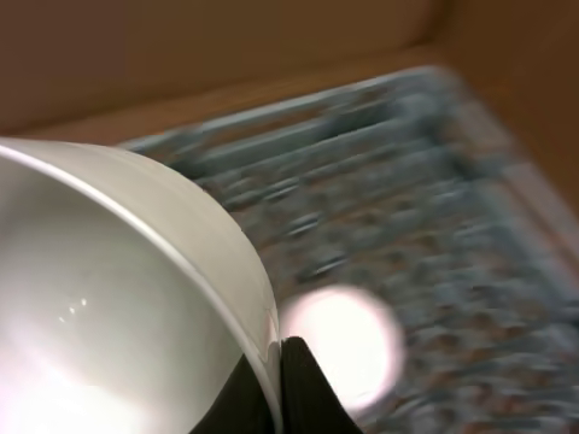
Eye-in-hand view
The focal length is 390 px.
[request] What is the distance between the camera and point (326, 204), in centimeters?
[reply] 43.9 cm, roughly.
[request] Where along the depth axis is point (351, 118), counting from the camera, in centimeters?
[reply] I'd estimate 48.2 cm.
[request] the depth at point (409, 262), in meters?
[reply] Depth: 0.435 m.
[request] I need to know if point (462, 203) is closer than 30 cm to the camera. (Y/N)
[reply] N.
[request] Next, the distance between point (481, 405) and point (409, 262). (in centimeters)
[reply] 15.4 cm
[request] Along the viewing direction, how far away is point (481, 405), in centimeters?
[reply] Depth: 38.6 cm.
